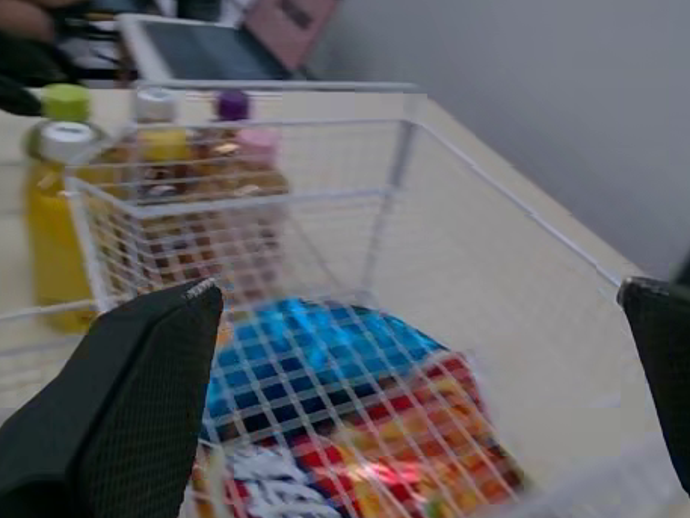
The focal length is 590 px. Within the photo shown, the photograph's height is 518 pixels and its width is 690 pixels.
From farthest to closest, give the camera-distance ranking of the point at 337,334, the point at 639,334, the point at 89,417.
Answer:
1. the point at 337,334
2. the point at 639,334
3. the point at 89,417

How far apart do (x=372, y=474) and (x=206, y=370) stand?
0.729 ft

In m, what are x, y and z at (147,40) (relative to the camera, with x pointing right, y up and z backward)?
(-0.408, 0.453, -1.227)

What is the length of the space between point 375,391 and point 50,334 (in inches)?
9.76

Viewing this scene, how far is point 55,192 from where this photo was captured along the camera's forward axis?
0.373 m

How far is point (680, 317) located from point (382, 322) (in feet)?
0.945

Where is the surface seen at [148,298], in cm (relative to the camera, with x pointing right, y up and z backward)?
(-2.7, -0.5, -8.4)

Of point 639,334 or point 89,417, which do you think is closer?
point 89,417

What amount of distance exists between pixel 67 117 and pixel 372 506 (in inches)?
12.45

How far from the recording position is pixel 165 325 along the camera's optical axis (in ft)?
0.252

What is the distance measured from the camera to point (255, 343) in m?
0.339

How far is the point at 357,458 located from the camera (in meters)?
0.304

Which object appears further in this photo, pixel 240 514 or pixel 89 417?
pixel 240 514

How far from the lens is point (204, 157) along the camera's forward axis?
1.364ft

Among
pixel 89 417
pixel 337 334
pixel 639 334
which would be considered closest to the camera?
pixel 89 417

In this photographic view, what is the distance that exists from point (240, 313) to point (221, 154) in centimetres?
13.1

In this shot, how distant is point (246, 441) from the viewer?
0.998 ft

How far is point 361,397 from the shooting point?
1.116 ft

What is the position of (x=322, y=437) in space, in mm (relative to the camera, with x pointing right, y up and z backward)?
(-12, -93, -312)

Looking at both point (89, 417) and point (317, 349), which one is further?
point (317, 349)

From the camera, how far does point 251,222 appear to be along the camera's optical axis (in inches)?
17.18

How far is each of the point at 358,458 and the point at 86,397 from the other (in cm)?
25.8

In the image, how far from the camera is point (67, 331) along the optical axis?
0.439 metres
